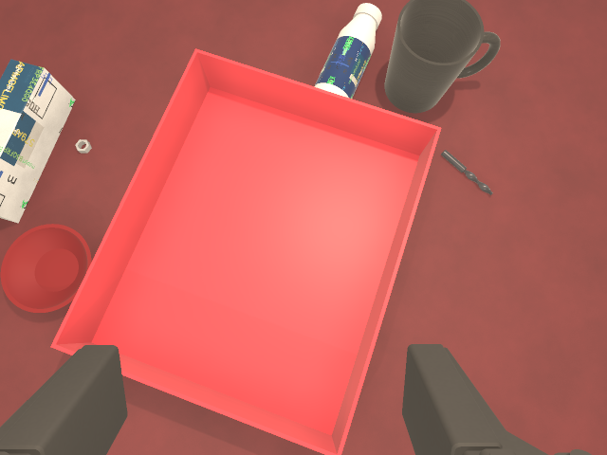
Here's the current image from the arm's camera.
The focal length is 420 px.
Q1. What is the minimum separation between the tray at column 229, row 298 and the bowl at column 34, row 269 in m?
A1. 0.017 metres

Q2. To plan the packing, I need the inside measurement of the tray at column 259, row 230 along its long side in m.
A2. 0.295 metres

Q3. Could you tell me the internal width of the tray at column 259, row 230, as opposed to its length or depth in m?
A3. 0.245 metres

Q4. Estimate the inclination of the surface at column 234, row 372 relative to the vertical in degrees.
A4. 90 deg

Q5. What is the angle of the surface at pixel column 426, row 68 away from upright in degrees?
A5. 4 deg

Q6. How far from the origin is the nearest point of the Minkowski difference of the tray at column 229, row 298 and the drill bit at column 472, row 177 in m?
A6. 0.019 metres

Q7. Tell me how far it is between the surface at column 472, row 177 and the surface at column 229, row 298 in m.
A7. 0.283 metres

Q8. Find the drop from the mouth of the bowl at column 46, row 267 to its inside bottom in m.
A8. 0.018 metres

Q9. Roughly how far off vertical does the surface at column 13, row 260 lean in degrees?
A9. 39 deg

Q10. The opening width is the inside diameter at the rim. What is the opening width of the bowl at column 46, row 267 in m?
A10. 0.078 metres

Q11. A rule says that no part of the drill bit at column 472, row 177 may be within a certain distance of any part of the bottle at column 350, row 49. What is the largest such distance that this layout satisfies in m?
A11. 0.112 metres

